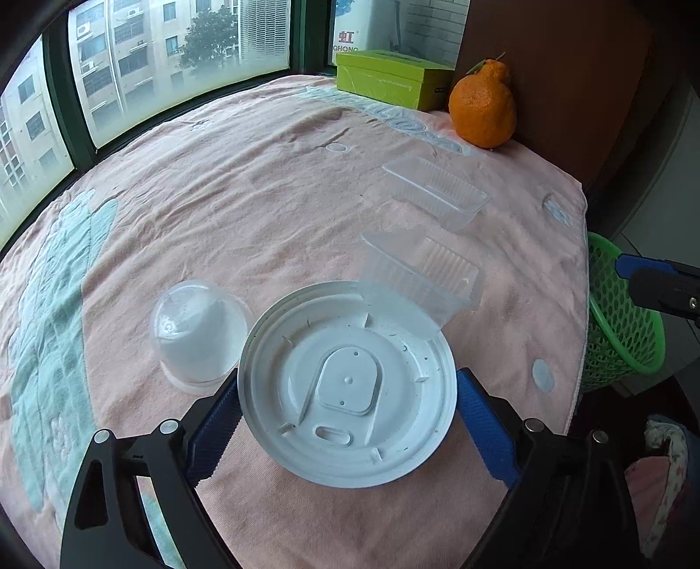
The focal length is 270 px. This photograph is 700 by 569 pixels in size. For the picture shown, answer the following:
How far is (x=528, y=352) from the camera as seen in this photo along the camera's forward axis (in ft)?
0.495

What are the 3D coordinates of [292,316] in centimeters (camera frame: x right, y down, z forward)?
(-2.6, 0.9, 12.0)

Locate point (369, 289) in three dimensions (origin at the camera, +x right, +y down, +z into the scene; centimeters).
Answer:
(0.9, -0.4, 12.8)

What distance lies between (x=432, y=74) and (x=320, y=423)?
19.38 inches

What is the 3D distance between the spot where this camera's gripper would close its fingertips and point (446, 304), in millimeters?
79

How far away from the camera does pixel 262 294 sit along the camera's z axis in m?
0.166

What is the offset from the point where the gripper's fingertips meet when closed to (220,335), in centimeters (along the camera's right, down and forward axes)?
(-7.4, -1.3, 1.1)

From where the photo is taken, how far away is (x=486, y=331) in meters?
0.159

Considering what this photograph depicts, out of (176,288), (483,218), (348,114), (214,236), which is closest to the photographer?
(176,288)

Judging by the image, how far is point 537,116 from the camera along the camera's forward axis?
28.3cm

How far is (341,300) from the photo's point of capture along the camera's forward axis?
0.127 m

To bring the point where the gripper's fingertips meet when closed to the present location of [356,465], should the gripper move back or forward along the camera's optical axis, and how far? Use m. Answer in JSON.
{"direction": "back", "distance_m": 0.041}

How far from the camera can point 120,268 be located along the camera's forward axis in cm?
17.1

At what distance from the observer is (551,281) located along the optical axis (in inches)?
7.24

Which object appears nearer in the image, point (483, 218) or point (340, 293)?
point (340, 293)

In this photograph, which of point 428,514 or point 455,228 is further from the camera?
point 455,228

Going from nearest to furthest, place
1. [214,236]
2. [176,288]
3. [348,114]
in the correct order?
[176,288] → [214,236] → [348,114]

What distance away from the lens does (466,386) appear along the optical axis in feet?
0.319

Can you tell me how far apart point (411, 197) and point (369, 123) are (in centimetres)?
19.1

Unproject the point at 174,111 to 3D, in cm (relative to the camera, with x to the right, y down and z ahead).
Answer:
(-37.6, -40.1, 38.2)

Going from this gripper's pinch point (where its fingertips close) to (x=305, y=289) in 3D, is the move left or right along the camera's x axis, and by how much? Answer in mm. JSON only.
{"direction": "left", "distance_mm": 20}

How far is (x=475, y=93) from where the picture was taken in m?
0.260

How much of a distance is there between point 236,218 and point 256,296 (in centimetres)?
8.4

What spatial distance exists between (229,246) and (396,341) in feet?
0.468

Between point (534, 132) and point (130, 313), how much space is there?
1.894 ft

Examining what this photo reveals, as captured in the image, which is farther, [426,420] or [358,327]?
[358,327]

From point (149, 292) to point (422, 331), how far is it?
18.9cm
